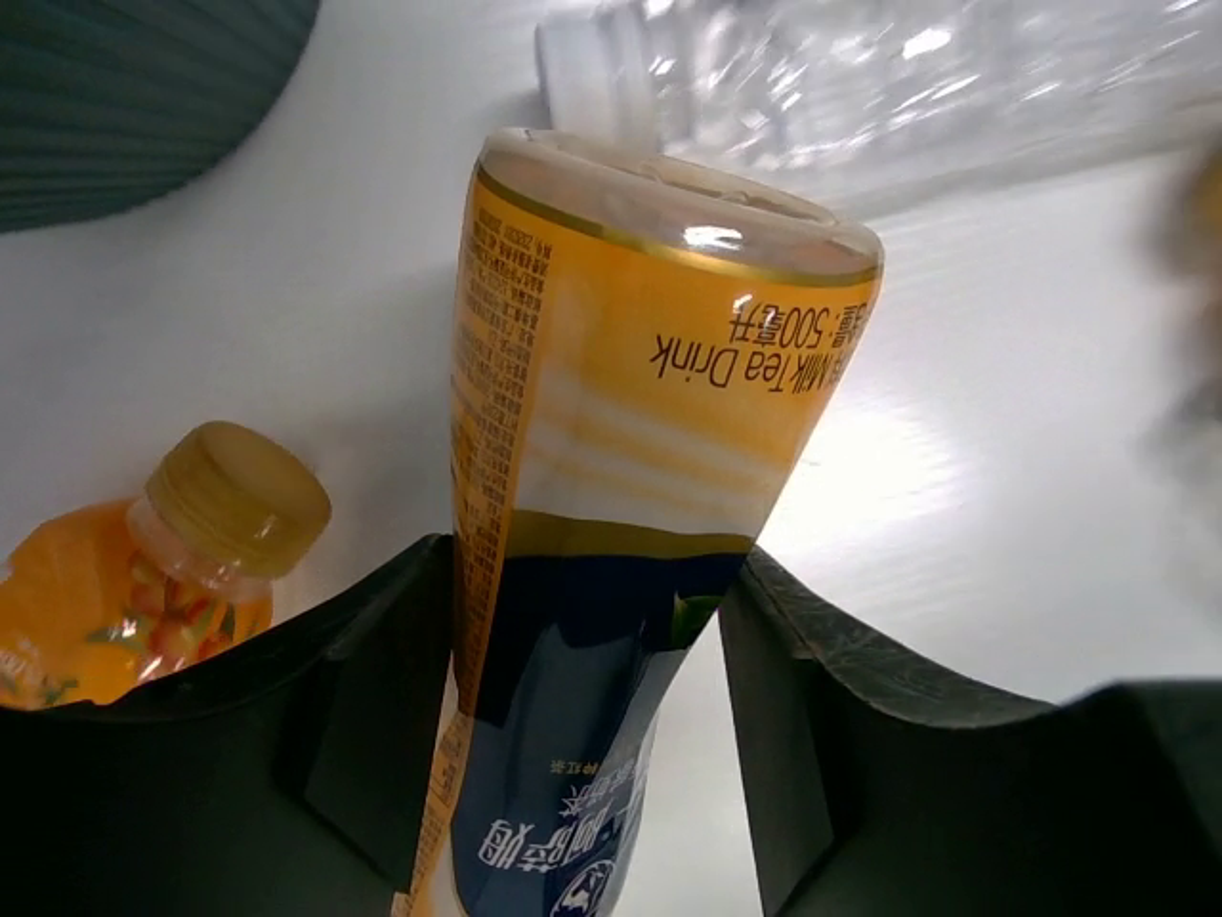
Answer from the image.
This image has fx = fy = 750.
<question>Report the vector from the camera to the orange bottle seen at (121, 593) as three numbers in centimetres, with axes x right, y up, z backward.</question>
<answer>(-11.2, -2.8, -16.7)</answer>
